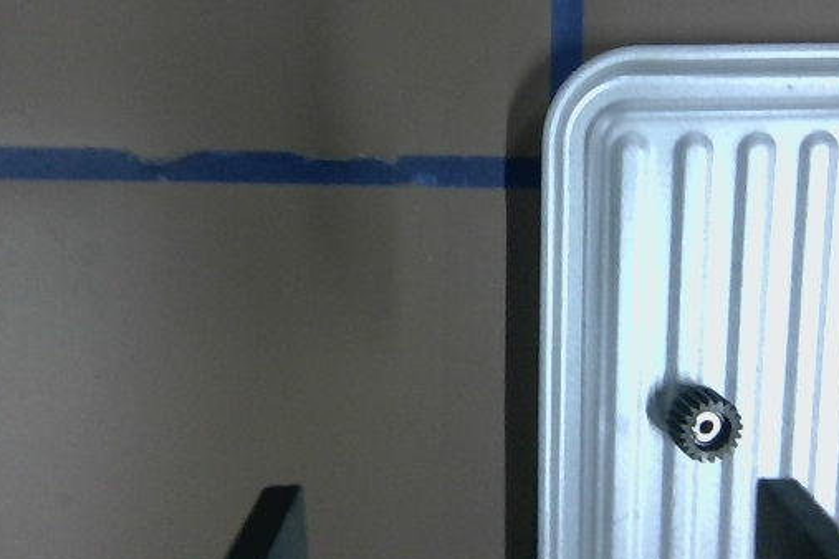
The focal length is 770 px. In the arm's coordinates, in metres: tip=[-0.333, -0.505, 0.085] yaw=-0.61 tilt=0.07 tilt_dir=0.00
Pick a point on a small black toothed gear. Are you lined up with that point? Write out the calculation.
Small black toothed gear: pixel (702, 422)
Spot straight below the gripper: (489, 381)
Error right in the picture: about 0.069 m
Error up in the picture: about -0.014 m
Picture right, in the arm's axes = (cos(yaw), sin(yaw)) = (cos(-0.61), sin(-0.61)) = (0.820, -0.573)
Picture up, in the arm's axes = (-sin(yaw), cos(yaw)) = (0.573, 0.820)
Move = error right * picture right + error up * picture up = 0.069 * (0.820, -0.573) + (-0.014) * (0.573, 0.820) = (0.049, -0.051) m
Target = tip + move = (-0.333, -0.505) + (0.049, -0.051) = (-0.284, -0.556) m
Distance to move = sqrt(0.049^2 + (-0.051)^2) = 0.071 m
Lined up (within 0.02 m)? 0.071 >= 0.02, so no
